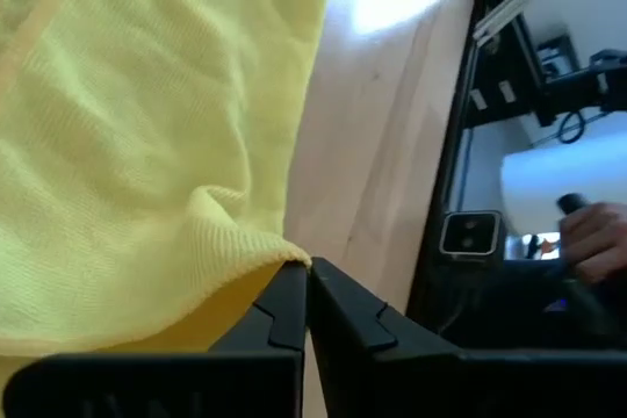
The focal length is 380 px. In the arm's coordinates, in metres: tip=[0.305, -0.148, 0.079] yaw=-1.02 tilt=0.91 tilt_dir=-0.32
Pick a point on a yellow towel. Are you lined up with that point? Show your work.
Yellow towel: pixel (266, 246)
Going straight down, the gripper lands at: (164, 280)
Gap right in the picture ≈ -0.011 m, ignoring height (the point only appears right of the landing spot because of the viewpoint)
Gap up in the picture ≈ 0.008 m
Picture right, in the arm's axes = (cos(yaw), sin(yaw)) = (cos(-1.02), sin(-1.02)) = (0.523, -0.852)
Picture up, in the arm's axes = (-sin(yaw), cos(yaw)) = (0.852, 0.523)
Move = gap right · picture right + gap up · picture up = -0.011 · (0.523, -0.852) + 0.008 · (0.852, 0.523) = (0.001, 0.014) m
New position = tip + move = (0.305, -0.148) + (0.001, 0.014) = (0.306, -0.134) m
Distance to move = √(0.001² + 0.014²) = 0.014 m
Lined up (within 0.02 m)? 0.014 < 0.02, so yes
